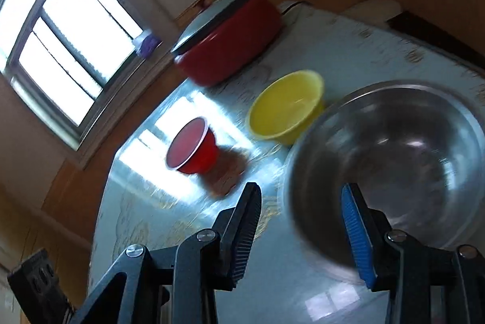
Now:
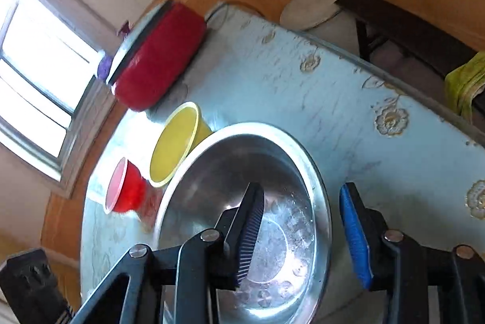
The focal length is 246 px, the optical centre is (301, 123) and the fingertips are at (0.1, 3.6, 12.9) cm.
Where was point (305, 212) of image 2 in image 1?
[443, 159]
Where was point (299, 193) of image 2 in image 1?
[440, 144]
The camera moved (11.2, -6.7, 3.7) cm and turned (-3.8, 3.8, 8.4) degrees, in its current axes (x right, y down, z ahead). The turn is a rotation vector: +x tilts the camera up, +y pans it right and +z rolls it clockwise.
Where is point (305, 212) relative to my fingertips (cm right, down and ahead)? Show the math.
Same point in image 1: (443, 159)
Lens distortion: too large to triangulate
Depth ~ 17.2 cm
Right of the camera ~ 0.3 cm
Down from the camera ~ 6.5 cm
Offset = (right, down, depth) - fingertips = (0.3, 6.5, 17.2) - (0.1, 3.6, 12.9) = (0.2, 2.9, 4.3) cm
If I closed now, would that point be between the fingertips? no
